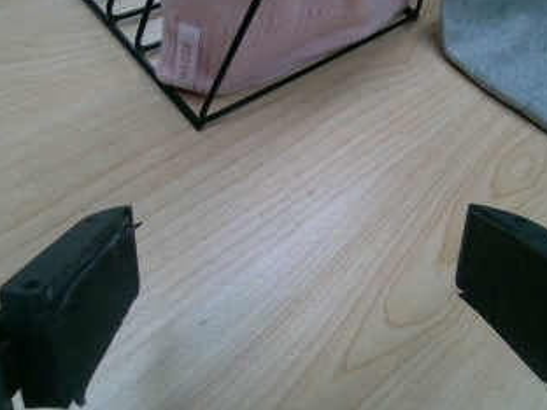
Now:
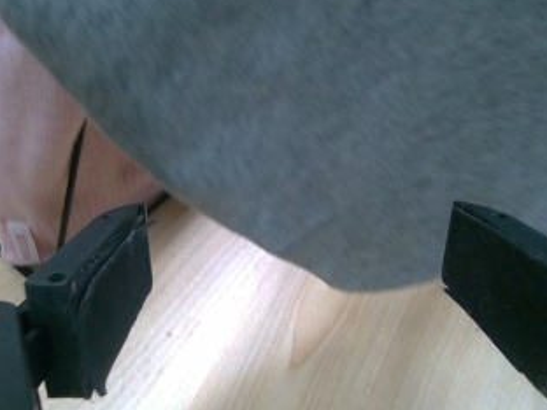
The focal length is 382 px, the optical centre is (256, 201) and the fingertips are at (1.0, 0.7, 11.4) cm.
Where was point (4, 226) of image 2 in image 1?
[174, 29]
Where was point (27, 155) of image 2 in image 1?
out of view
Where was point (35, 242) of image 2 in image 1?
[199, 56]
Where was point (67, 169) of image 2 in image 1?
out of view
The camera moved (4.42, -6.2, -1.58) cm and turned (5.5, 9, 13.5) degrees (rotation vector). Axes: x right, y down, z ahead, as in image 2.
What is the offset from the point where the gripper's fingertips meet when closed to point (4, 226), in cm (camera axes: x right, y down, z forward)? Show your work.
In image 1: (174, 29)
Lens distortion: small
Without the rotation = (174, 29) rotated by (-5.5, -9, -13.5) degrees = (78, 94)
Parallax in y = 94 - 226 = -132 px
Pixels from centre = 94 - 201 = -107 px
Depth = (focal length * move down - pixels from centre * move ahead) / parallax = (382 * (-6.2) - (-107) * (-1.58)) / (-132) = (-2368.4 - 169.06) / (-132) = -2537.46 / (-132) = 19.2 cm
Right of the camera = (x - centre x) * depth / focal length = (4 - 256) * 19.2 / 382 = -12.7 cm
Down from the camera = (y - centre y) * depth / focal length = (226 - 201) * 19.2 / 382 = 1.3 cm
From the fingertips = (right, down, depth) - fingertips = (-12.7, 1.3, 19.2) - (1.0, 0.7, 11.4) = (-13.7, 0.6, 7.8) cm
Between the fingers? no
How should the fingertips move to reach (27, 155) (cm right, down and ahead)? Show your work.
In image 1: out of view, so can't triangulate
Estimated depth ~ 15.4 cm
Right of the camera = (x - centre x) * depth / focal length = (27 - 256) * 15.4 / 382 = -9.2 cm
Down from the camera = (y - centre y) * depth / focal length = (155 - 201) * 15.4 / 382 = -1.9 cm
From the fingertips = (right, down, depth) - fingertips = (-9.2, -1.9, 15.4) - (1.0, 0.7, 11.4) = (-10.2, -2.6, 4.0) cm
Between the fingers? no
